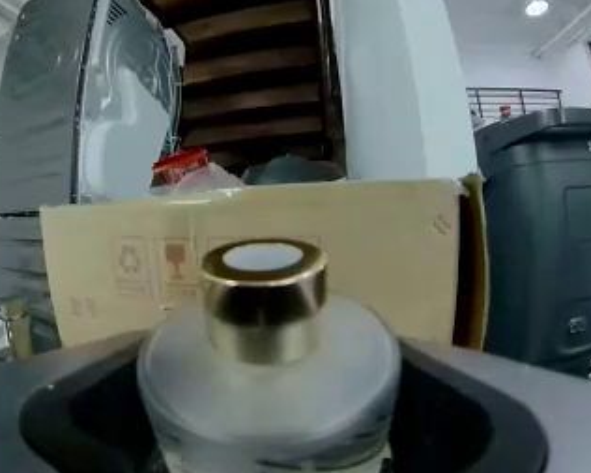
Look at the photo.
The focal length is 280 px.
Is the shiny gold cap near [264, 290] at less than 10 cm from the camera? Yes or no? yes
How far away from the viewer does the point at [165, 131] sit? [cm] about 91.1 cm
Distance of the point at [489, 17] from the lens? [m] about 3.173 m
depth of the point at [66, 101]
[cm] about 56.3 cm
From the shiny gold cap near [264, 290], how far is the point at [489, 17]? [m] about 5.521 m
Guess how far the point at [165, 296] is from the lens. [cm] about 28.3 cm
